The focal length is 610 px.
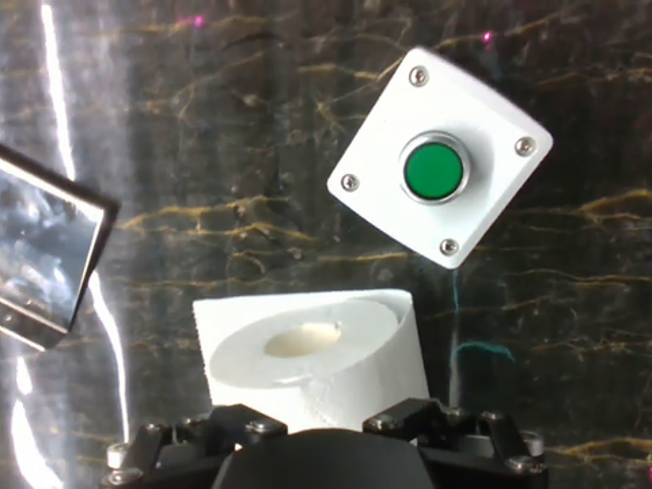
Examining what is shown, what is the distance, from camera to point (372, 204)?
266 millimetres

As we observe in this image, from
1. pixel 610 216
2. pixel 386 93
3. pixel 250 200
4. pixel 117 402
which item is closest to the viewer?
pixel 386 93

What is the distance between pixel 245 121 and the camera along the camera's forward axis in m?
0.339

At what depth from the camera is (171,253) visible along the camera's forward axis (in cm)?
37.3

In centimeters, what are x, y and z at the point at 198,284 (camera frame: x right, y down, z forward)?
(-7.7, 2.4, 37.6)

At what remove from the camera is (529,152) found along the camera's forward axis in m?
0.247

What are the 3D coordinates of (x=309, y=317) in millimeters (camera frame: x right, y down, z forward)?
(-10, 41, 346)

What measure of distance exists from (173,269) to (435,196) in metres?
0.191

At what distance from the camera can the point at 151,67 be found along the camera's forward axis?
339 mm

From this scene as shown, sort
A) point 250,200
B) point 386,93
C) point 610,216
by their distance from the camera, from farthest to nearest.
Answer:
point 250,200 → point 610,216 → point 386,93

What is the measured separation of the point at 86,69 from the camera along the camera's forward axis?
34.7cm

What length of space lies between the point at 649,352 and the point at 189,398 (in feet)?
0.912

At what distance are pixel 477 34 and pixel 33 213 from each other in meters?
0.275

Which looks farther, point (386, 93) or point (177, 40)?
point (177, 40)

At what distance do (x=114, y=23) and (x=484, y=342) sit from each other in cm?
27.2

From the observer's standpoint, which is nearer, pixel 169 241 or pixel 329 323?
pixel 329 323

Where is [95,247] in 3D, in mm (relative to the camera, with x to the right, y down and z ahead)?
(-140, 2, 378)

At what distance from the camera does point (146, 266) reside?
0.378 meters

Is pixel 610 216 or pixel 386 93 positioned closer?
pixel 386 93

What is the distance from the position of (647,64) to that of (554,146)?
55 millimetres

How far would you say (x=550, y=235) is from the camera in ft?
1.076

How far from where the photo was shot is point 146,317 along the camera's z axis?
389mm

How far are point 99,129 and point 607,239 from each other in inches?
11.35
